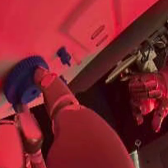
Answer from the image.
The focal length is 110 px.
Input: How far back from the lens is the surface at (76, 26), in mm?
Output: ~117 mm
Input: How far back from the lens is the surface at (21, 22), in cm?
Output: ~7.1 cm
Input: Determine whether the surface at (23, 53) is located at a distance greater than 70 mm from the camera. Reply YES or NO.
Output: YES
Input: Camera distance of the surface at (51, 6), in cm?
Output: ~8.3 cm
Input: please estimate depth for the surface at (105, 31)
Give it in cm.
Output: ~17.7 cm
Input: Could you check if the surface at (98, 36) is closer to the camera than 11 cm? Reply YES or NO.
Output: NO
